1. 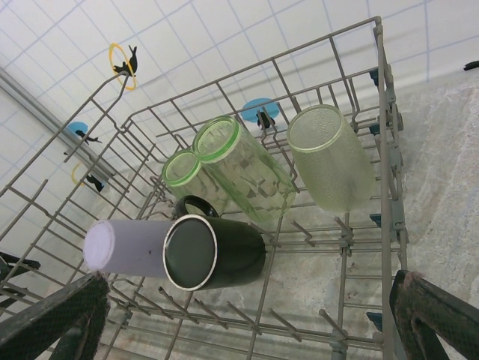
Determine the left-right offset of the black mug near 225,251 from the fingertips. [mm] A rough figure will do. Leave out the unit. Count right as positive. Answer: -22
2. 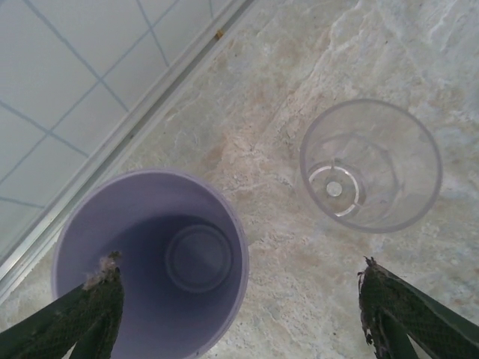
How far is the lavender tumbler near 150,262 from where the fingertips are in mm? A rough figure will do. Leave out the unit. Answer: 146
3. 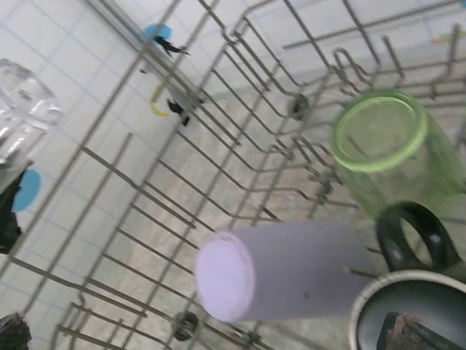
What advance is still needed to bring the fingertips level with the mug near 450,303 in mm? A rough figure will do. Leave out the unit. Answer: 60
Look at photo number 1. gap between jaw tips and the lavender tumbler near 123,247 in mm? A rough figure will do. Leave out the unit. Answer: 288
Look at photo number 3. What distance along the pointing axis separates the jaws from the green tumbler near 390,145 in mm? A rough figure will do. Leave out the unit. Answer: 163
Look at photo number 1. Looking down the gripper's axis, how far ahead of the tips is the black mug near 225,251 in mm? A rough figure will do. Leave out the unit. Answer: 168
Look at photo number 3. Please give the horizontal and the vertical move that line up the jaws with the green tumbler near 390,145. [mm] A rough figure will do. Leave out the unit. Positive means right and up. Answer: [126, 1]
